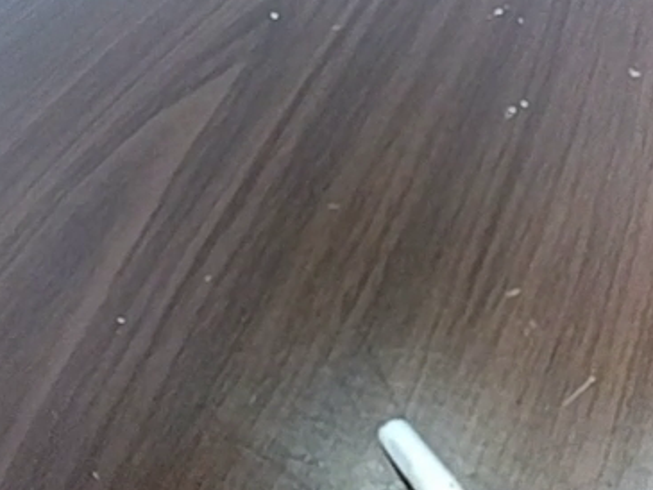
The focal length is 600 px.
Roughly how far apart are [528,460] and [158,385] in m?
0.076

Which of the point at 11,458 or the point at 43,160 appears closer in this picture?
the point at 11,458

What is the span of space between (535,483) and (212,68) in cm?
14.9

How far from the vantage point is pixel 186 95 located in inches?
6.95

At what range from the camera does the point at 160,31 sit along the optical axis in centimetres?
20.1

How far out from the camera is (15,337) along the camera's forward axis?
0.444 feet

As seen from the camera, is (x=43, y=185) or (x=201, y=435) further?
(x=43, y=185)

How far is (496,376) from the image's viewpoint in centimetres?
11.3

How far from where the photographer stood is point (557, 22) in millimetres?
175

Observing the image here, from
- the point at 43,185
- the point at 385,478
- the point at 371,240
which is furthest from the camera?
the point at 43,185

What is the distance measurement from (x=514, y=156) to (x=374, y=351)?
62mm

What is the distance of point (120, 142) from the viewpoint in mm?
169

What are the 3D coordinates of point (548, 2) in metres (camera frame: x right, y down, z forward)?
(0.073, -0.082, 0.181)

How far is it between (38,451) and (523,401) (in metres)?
0.102

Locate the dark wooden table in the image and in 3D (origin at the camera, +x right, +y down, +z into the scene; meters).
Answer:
(417, 90), at (0.025, -0.043, 0.163)

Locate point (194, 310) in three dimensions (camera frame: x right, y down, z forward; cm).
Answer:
(-3.0, 1.5, 13.2)

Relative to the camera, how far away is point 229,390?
0.120 m

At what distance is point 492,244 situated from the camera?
0.427 feet
